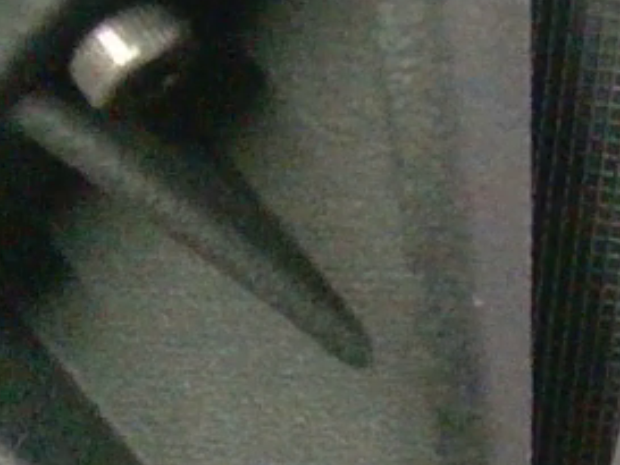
Query: Camera-to-spot at 153,325 range? Report lengths in metres. Reply in plain English.
Result: The camera is separated from the spot at 153,325 by 0.071 m.
Query: From the camera, how far is the spot at 12,296? Report lengths in metres. Reply in plain English.
Result: From the lens, the spot at 12,296 is about 0.077 m away.
Query: Are the camera and the spot at 280,429 separated by more than 0.13 m? Yes or no?
Result: No
